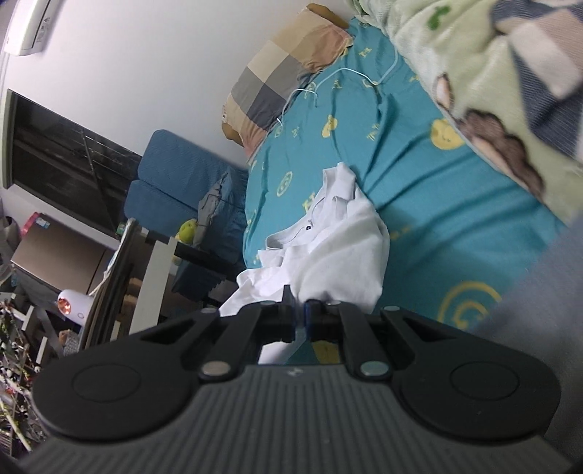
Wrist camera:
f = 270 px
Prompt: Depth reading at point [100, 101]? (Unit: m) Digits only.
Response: 1.21

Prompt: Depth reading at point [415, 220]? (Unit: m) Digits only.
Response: 0.32

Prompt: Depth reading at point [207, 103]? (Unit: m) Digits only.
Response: 1.35

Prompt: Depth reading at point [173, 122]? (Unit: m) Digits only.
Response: 1.40

